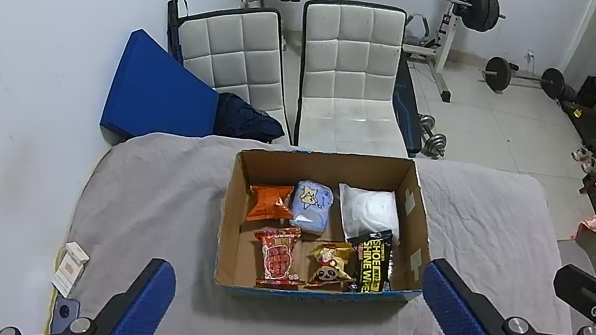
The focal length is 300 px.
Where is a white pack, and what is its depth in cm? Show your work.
Location: (370, 210)
Edges: (340, 210), (397, 216)
Apparent size = sqrt((397 - 340)^2 + (216 - 210)^2) = 57 px
Real size: about 10.6 cm
Distance = focal length * real size / apparent size = 300 * 10.6 / 57 = 55.8 cm
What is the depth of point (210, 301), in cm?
48.8
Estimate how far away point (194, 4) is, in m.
1.068
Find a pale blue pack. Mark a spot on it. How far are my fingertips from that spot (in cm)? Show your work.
Where the fingertips would meet: pixel (295, 251), depth: about 13.1 cm
Pale blue pack: pixel (311, 206), depth: about 56.3 cm
Forward = object depth - fingertip depth = 56.3 - 13.1 = 43.2 cm
Right of the fingertips: about 2.8 cm
Down from the fingertips: about 2.9 cm
Distance = sqrt(forward^2 + right^2 + down^2) = sqrt(43.2^2 + 2.8^2 + 2.9^2) = 43.4 cm
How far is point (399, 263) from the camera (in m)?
0.534
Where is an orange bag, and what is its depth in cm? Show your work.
Location: (268, 203)
Edges: (268, 220), (269, 185)
Apparent size = sqrt((269 - 268)^2 + (220 - 185)^2) = 35 px
Real size: about 6.6 cm
Distance = focal length * real size / apparent size = 300 * 6.6 / 35 = 56.6 cm
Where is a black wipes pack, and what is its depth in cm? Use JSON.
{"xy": [372, 268], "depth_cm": 50.0}
